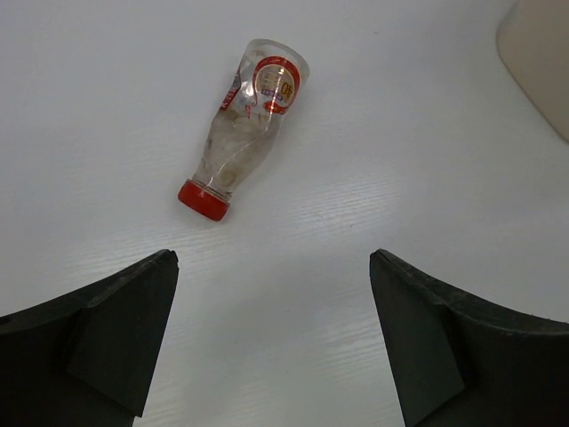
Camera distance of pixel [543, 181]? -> 34.6 cm
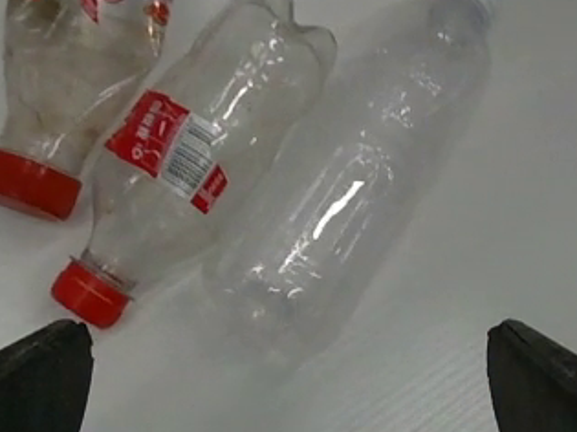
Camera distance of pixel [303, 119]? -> 32.0 cm
